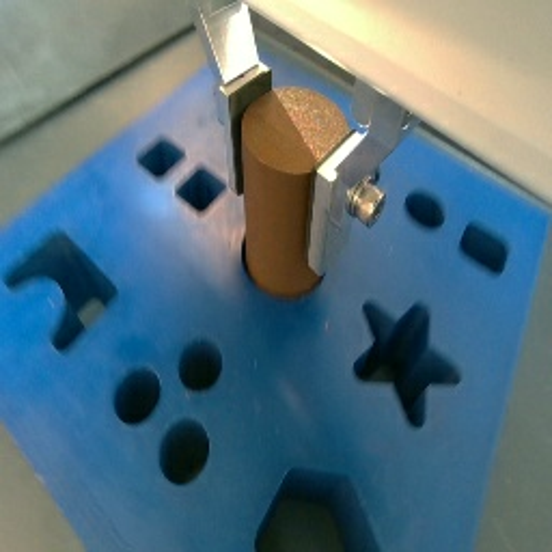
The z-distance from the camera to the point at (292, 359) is 14 centimeters.
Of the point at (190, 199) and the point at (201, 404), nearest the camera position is the point at (201, 404).
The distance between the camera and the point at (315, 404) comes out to 14 centimeters.
